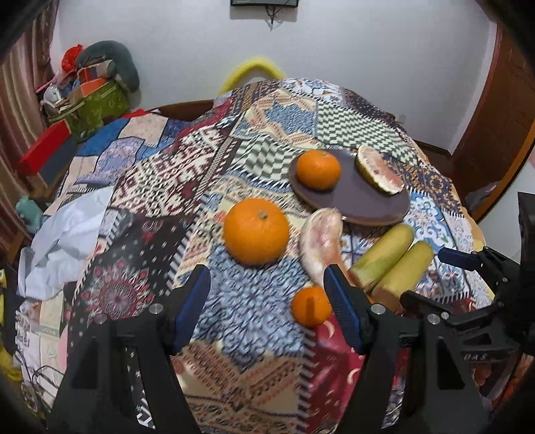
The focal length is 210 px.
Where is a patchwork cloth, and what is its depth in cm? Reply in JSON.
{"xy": [251, 371], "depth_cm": 13.1}
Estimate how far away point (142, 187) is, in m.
0.272
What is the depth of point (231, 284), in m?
0.187
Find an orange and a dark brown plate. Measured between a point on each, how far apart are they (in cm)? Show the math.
Orange: pixel (255, 226), depth ~ 18.1 cm
Dark brown plate: pixel (361, 204), depth ~ 27.3 cm
Offset in the image plane ~ 14.7 cm
Depth offset = 27.3 - 18.1 = 9.2 cm
Total distance = sqrt(offset in the image plane**2 + depth offset**2) = sqrt(14.7**2 + 9.2**2) = 17.3 cm
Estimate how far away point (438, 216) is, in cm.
26.3
